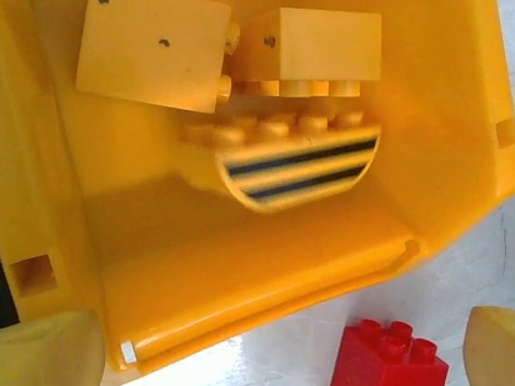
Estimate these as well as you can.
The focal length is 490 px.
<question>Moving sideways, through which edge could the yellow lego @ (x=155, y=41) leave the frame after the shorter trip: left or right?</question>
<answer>left</answer>
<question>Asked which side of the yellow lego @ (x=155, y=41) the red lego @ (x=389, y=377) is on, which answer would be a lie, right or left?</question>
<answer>left</answer>
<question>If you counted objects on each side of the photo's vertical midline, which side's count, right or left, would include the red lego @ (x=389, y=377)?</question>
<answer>right</answer>
